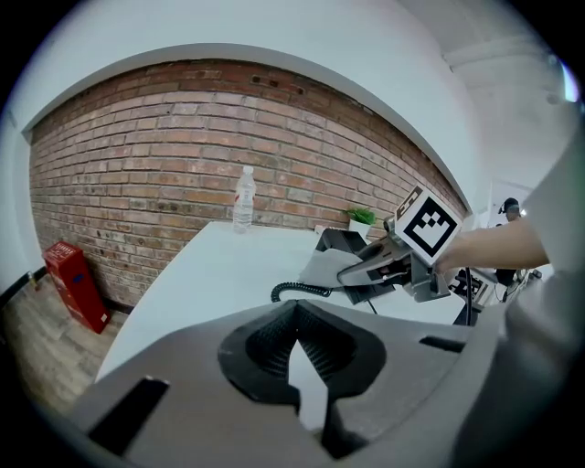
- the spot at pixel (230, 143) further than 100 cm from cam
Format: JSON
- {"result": false}
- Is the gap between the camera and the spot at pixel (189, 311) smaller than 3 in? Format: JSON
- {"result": false}
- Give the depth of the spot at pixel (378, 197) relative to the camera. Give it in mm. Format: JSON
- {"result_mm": 734}
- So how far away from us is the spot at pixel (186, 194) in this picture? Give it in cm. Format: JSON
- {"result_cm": 47.3}
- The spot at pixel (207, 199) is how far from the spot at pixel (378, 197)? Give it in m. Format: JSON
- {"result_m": 0.894}
